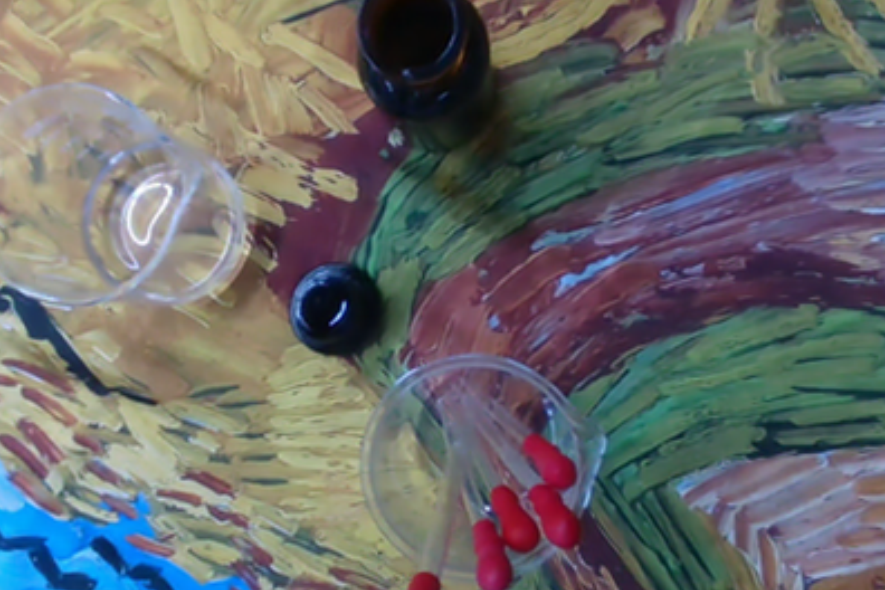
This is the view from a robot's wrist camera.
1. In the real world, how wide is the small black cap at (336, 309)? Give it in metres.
0.04 m
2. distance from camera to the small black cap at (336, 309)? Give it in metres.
0.47 m
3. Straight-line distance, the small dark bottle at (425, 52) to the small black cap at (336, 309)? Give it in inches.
5 in
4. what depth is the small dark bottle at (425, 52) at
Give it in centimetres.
39 cm
